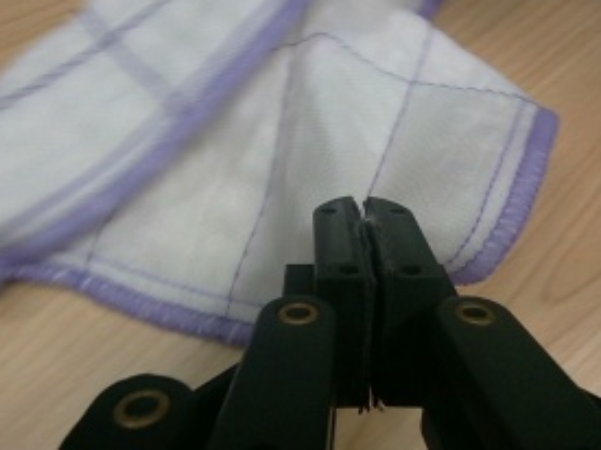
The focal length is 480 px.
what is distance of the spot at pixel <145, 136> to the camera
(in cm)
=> 15.6 centimeters.
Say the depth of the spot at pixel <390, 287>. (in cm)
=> 7.8 centimeters.
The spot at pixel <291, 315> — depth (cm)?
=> 7.5 centimeters.
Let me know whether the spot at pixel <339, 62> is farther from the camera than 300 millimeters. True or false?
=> False.
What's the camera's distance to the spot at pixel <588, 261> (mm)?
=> 142 millimeters.
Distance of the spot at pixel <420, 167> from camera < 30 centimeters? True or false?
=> True.
